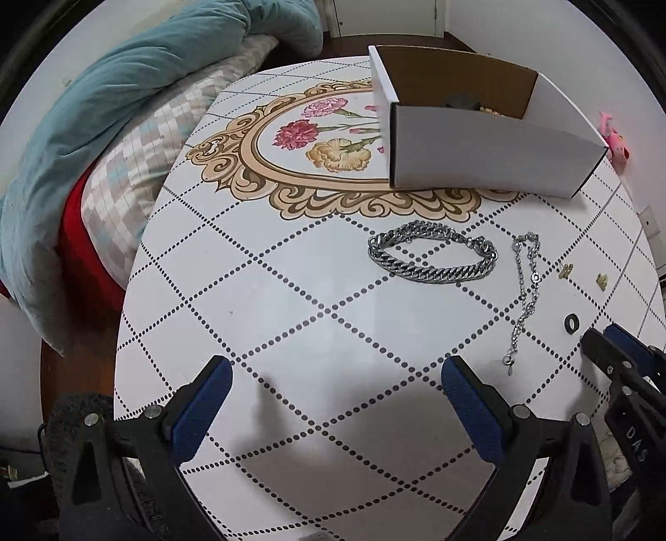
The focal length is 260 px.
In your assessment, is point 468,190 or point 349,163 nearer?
point 468,190

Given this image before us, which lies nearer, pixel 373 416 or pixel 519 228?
pixel 373 416

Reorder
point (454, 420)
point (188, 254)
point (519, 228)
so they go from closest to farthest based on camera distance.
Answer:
point (454, 420)
point (519, 228)
point (188, 254)

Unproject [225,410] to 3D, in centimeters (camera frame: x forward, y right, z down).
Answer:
(13.6, -6.9, 8.0)

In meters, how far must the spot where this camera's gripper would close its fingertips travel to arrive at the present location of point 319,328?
0.020

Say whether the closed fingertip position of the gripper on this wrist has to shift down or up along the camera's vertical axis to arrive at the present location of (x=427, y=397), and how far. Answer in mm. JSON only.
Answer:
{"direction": "down", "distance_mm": 28}

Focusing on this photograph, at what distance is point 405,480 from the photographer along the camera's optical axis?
10.8cm

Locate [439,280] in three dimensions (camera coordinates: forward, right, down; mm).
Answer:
(143, 62, -2)

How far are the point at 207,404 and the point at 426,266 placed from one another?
138 mm

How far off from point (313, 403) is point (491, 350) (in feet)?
0.353

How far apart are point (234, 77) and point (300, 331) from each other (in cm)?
51.3

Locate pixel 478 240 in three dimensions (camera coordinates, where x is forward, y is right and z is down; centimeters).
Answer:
(14.6, 9.2, -2.8)

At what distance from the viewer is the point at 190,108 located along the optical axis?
0.916 feet

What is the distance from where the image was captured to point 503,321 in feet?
0.427

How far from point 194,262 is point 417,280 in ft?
0.531

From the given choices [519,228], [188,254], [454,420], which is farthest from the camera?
[188,254]

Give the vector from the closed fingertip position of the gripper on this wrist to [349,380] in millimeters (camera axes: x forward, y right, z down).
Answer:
(3, 8, 19)

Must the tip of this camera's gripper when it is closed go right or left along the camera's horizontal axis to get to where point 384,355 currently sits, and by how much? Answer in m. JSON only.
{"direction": "right", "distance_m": 0.027}

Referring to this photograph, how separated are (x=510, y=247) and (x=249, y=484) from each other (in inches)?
9.13

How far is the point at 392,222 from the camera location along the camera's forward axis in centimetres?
16.3

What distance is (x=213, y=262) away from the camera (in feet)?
0.570

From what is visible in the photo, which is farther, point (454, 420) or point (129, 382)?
point (129, 382)

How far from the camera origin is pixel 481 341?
129mm

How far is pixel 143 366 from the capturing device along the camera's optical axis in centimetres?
15.4

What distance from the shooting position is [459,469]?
0.344 feet

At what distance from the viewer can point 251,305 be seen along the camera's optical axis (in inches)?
6.20

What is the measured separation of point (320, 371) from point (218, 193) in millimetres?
171
